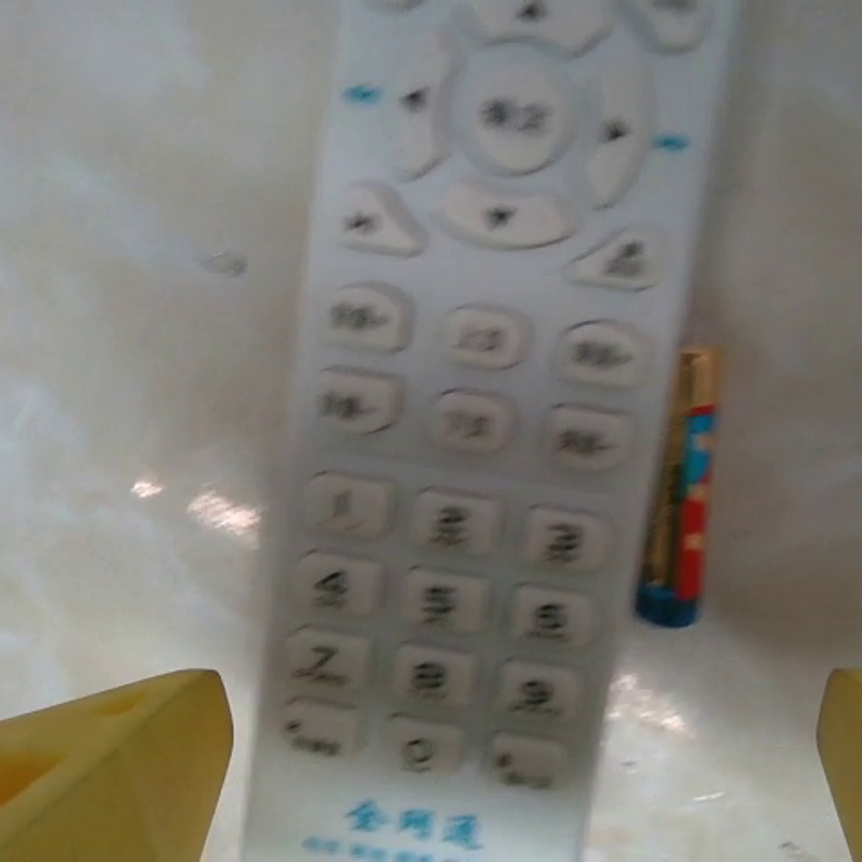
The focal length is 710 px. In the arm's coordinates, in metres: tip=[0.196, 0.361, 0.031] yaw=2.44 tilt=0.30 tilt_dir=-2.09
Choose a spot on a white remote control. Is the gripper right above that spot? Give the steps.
White remote control: pixel (514, 184)
Spot straight below the gripper: (526, 698)
Gap right in the image ≈ -0.001 m
Gap up in the image ≈ 0.066 m
Image right, in the arm's axes = (cos(yaw), sin(yaw)) = (cos(2.44), sin(2.44)) = (-0.764, 0.645)
Image up, in the arm's axes = (-sin(yaw), cos(yaw)) = (-0.645, -0.764)
Move = gap right × image right + gap up × image up = -0.001 × (-0.764, 0.645) + 0.066 × (-0.645, -0.764) = (-0.042, -0.051) m
New position = tip + move = (0.196, 0.361) + (-0.042, -0.051) = (0.154, 0.310) m
Length of the move = √((-0.042)² + (-0.051)²) = 0.066 m
Lined up (within 0.02 m)? 0.066 ≥ 0.02, so no
